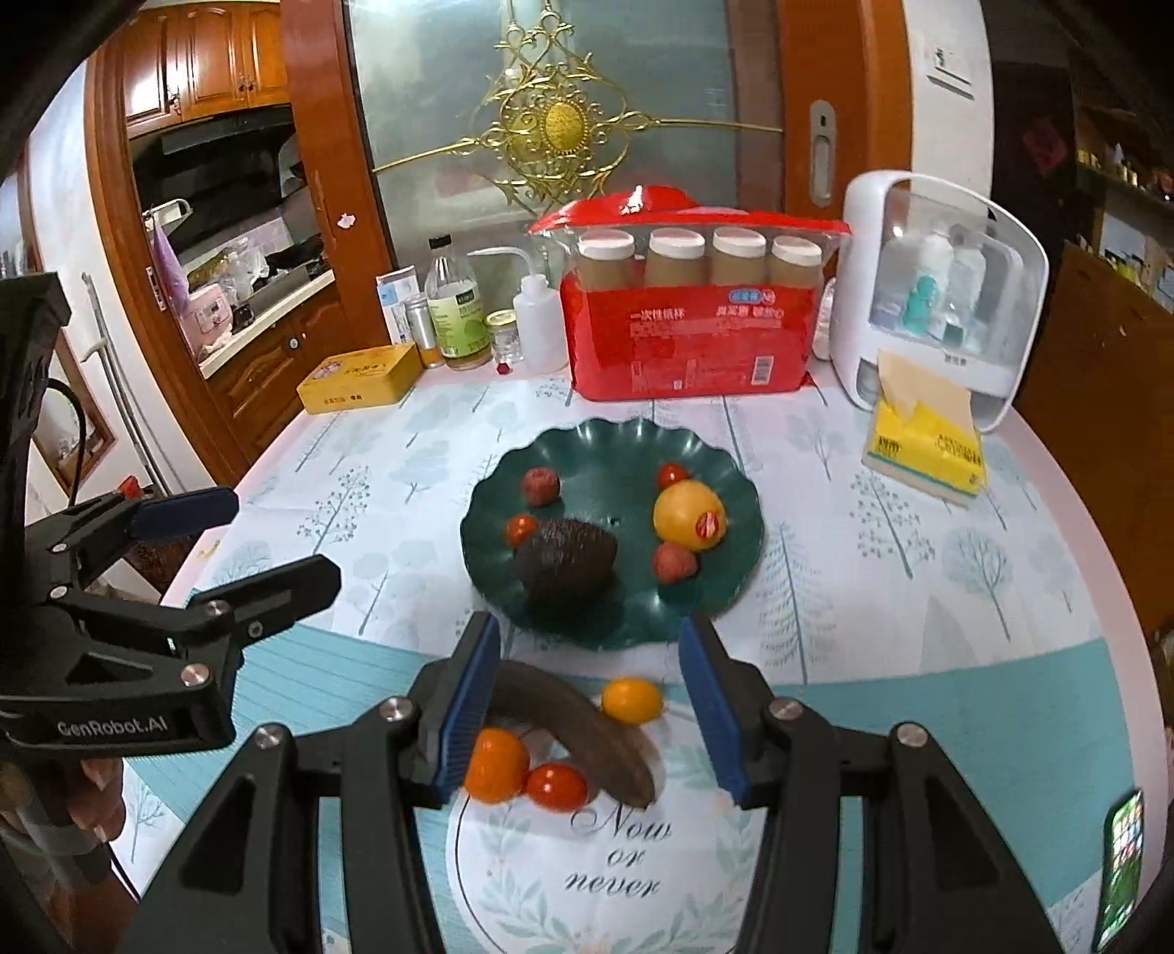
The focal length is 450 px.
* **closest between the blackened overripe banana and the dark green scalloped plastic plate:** the blackened overripe banana
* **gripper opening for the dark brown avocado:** 66 millimeters
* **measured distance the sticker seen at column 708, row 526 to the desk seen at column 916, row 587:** 194 millimeters
